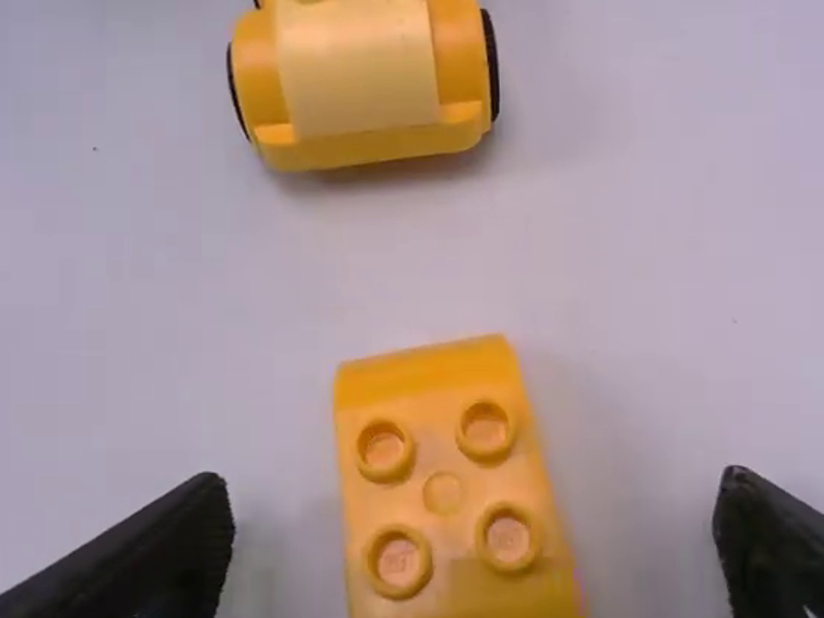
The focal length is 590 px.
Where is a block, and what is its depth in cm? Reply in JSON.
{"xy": [453, 497], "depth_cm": 8.5}
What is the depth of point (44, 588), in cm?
6.0
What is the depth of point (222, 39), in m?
0.178
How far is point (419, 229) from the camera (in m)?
0.140
